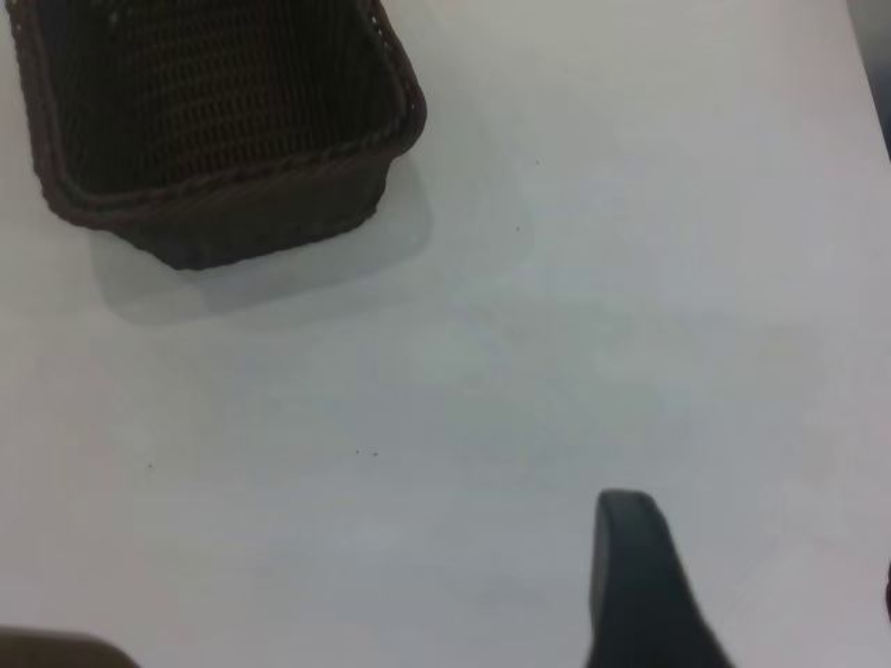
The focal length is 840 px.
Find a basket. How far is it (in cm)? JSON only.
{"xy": [210, 139], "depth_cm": 54.2}
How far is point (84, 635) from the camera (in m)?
0.406
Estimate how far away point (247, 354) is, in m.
0.485
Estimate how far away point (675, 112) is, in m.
0.591
